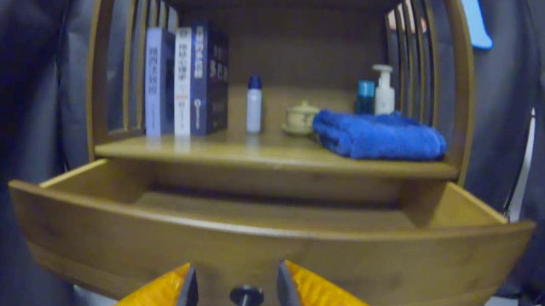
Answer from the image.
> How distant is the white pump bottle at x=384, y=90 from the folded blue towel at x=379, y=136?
25.8 centimeters.
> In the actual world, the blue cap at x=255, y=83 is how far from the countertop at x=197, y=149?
26.0 centimeters.
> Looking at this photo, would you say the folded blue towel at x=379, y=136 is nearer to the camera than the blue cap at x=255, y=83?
Yes.
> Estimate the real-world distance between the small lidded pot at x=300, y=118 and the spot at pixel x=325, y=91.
15.5 centimeters.
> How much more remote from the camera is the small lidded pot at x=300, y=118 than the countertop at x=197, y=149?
17.1 centimeters.
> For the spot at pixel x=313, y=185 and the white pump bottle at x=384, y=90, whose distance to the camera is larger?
The white pump bottle at x=384, y=90.
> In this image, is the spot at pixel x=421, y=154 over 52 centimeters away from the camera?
No.
